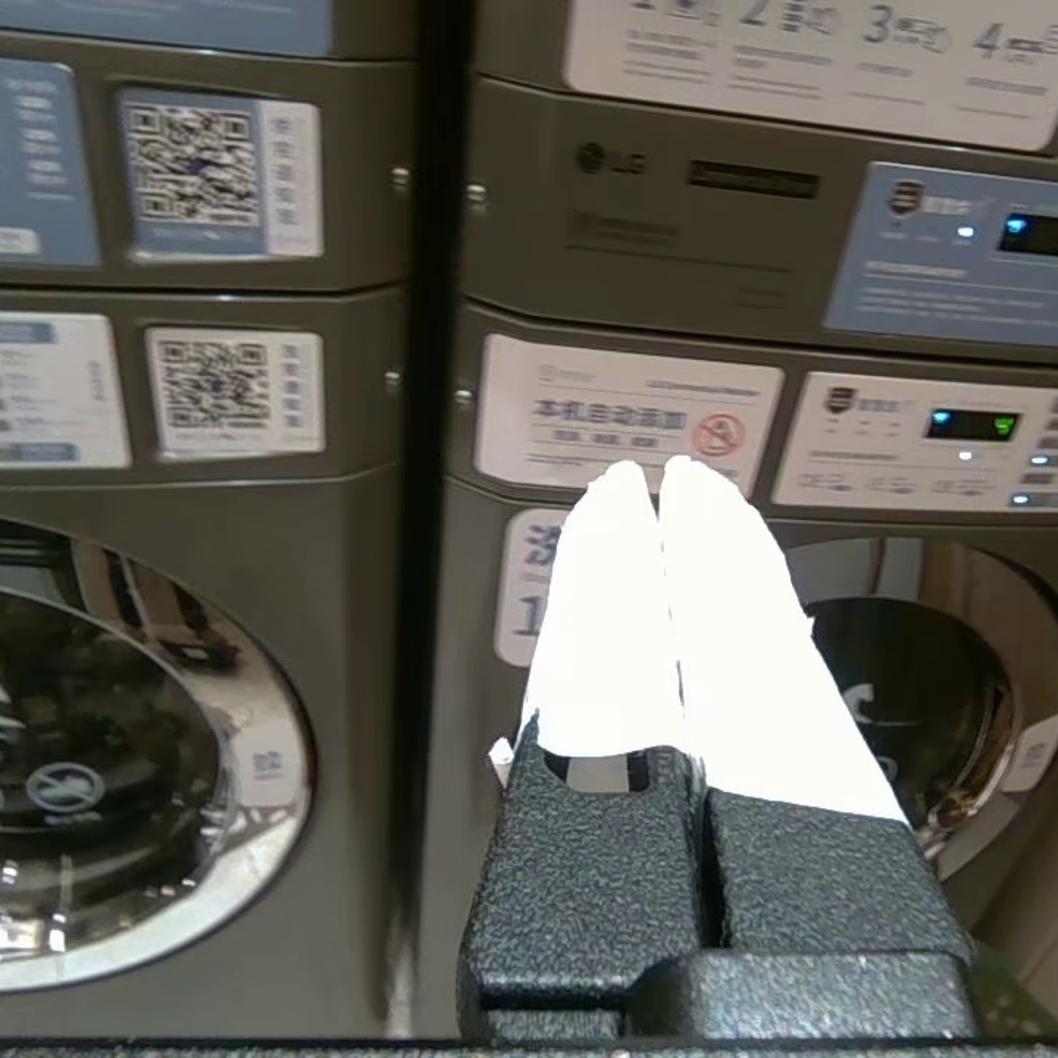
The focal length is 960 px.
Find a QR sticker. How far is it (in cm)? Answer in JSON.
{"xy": [191, 141], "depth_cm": 51.2}
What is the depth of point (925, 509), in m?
0.701
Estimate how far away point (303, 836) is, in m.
0.863
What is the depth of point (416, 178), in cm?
61.3
